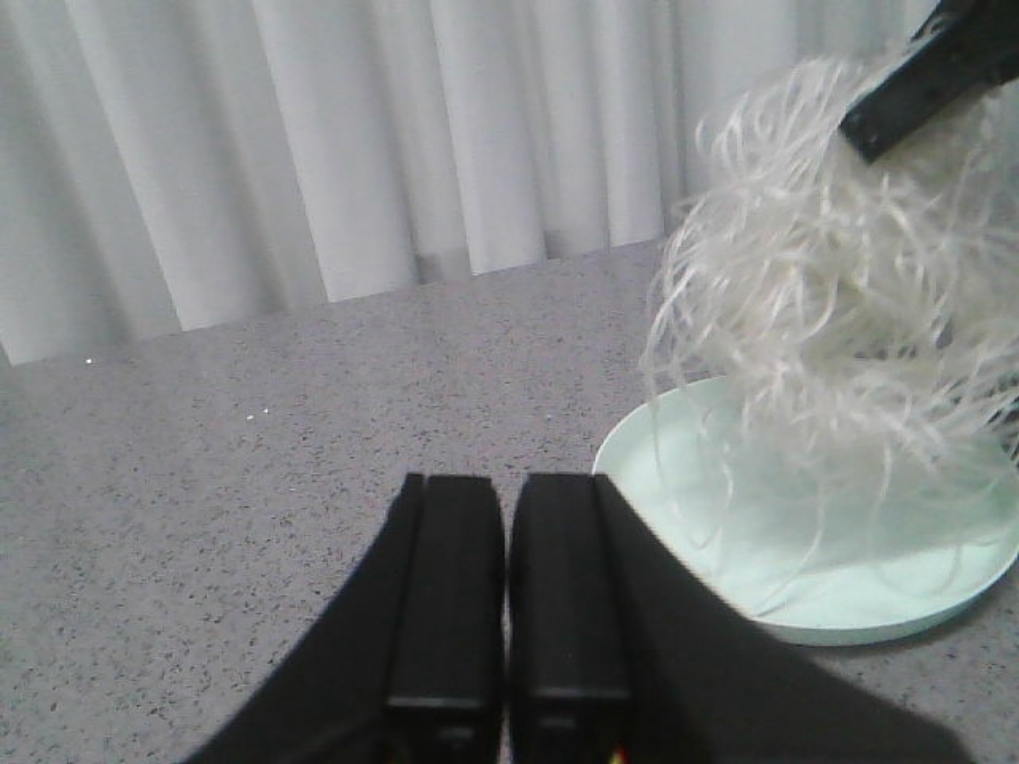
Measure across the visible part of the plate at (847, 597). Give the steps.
Physical size ≈ 17.1 cm
Edges: (598, 456), (985, 587)
Size in pixels = √((985 − 598)² + (587 − 456)²) = 409 px
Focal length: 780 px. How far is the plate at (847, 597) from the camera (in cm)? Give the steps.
Distance = focal length × physical size / size in pixels = 780 × 17.1 / 409 = 32.6 cm
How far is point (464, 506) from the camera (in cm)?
10.4
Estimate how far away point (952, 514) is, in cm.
34.0
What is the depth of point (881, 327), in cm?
29.1
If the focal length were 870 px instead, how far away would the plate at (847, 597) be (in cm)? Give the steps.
Distance = focal length × physical size / size in pixels = 870 × 17.1 / 409 = 36.4 cm
